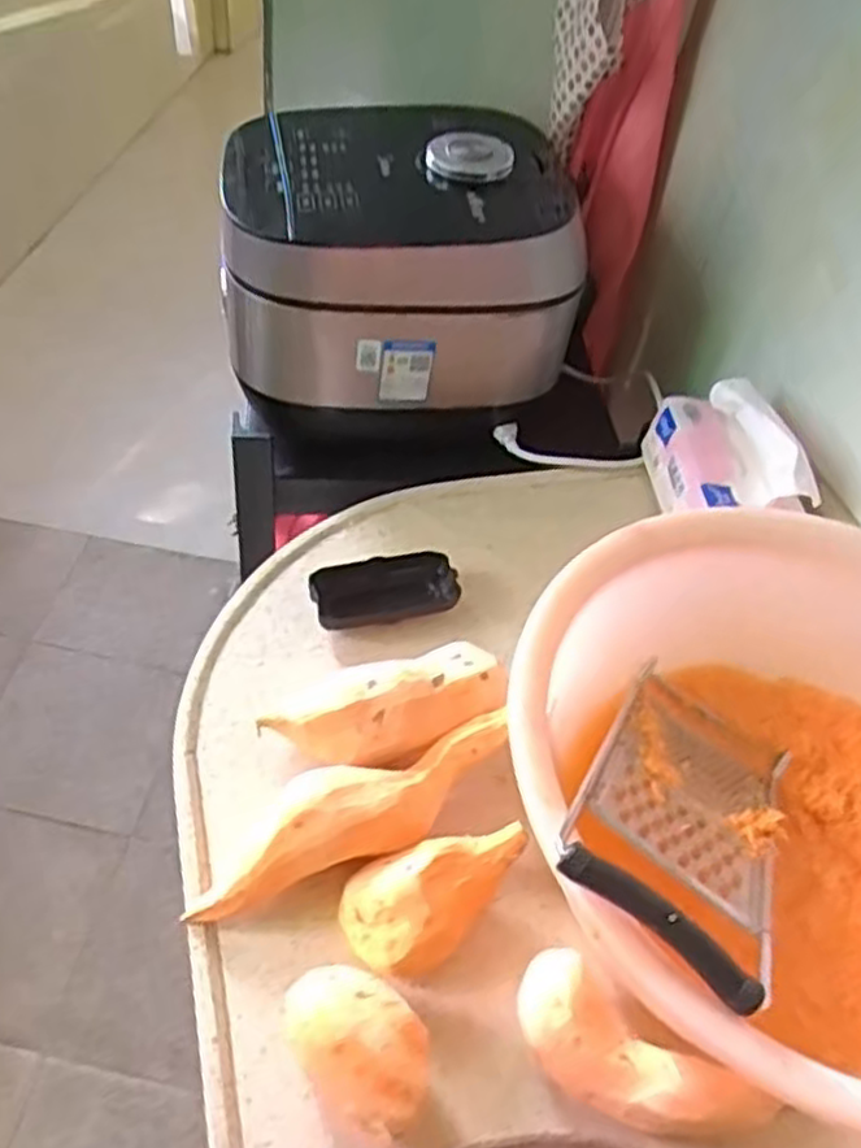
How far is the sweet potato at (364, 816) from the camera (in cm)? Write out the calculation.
Opposite edges: (183, 919), (503, 709)
Physical span ≈ 23.1 cm
Span in the image = √((503 − 183)² + (919 − 709)²) = 383 px
Focal length ≈ 890 px
Distance from the camera = focal length × physical span / span in the image = 890 × 23.1 / 383 = 53.7 cm
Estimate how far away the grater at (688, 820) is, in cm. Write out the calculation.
Opposite edges: (560, 830), (771, 968)
Physical span ≈ 14.5 cm
Span in the image = √((771 − 560)² + (968 − 830)²) = 252 px
Distance from the camera = focal length × physical span / span in the image = 890 × 14.5 / 252 = 51.2 cm
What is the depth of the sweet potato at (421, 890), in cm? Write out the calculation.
Opposite edges: (338, 923), (525, 846)
Physical span ≈ 11.7 cm
Span in the image = √((525 − 338)² + (923 − 846)²) = 202 px
Distance from the camera = focal length × physical span / span in the image = 890 × 11.7 / 202 = 51.5 cm
